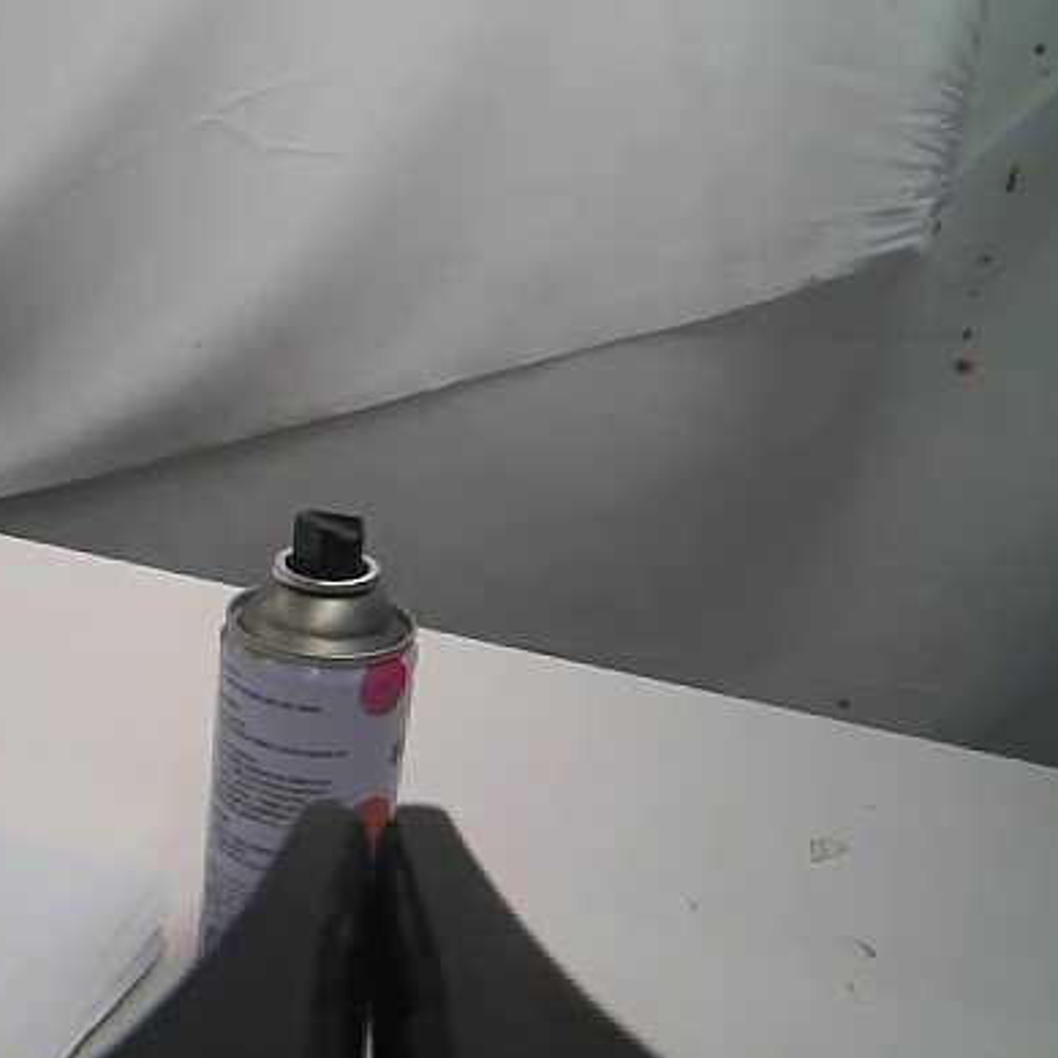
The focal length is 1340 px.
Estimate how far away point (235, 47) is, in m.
0.926
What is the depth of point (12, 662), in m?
0.649
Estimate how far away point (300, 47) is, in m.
0.914
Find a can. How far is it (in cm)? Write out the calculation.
Position in the image: (295, 749)
Opposite edges: (216, 730), (403, 744)
Apparent size = sqrt((403 - 216)**2 + (744 - 730)**2) = 188 px
Real size ~ 5.7 cm
Distance from the camera = focal length * real size / apparent size = 1340 * 5.7 / 188 = 40.6 cm
